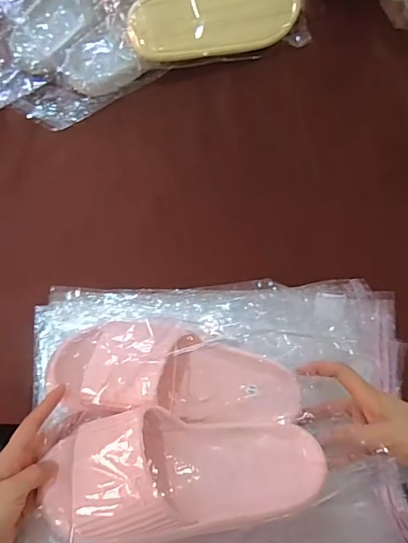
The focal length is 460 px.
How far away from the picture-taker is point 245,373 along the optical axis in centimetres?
49.2

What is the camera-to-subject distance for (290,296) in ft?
1.77

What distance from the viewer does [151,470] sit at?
14.46 inches

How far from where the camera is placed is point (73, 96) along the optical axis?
647 mm

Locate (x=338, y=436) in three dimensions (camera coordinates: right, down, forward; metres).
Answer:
(0.125, 0.154, 0.427)

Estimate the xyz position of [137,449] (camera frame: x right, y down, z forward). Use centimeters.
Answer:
(-5.5, 14.6, 37.0)

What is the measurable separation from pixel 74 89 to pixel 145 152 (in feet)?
0.46

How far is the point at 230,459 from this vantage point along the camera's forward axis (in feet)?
1.29

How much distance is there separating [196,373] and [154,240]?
20.5 cm

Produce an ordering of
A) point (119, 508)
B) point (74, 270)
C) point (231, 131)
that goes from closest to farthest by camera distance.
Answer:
point (119, 508) < point (74, 270) < point (231, 131)

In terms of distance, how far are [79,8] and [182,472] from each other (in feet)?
2.01

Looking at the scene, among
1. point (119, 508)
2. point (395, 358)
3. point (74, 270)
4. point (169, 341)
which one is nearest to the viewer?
point (119, 508)

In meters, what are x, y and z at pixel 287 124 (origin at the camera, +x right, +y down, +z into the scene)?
(0.114, -0.201, 0.634)

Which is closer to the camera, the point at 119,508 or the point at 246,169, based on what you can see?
the point at 119,508

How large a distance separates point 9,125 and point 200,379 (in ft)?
1.44

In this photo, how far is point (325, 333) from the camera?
0.53 m

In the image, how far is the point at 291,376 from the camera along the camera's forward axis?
0.49 meters

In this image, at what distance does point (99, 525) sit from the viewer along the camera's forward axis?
370 mm

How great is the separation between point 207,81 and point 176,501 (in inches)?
22.47

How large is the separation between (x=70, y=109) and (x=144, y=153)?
0.13 metres

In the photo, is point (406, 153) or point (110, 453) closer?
point (110, 453)

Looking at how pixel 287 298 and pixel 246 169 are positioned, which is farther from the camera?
pixel 246 169

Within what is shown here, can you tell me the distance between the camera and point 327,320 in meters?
0.53
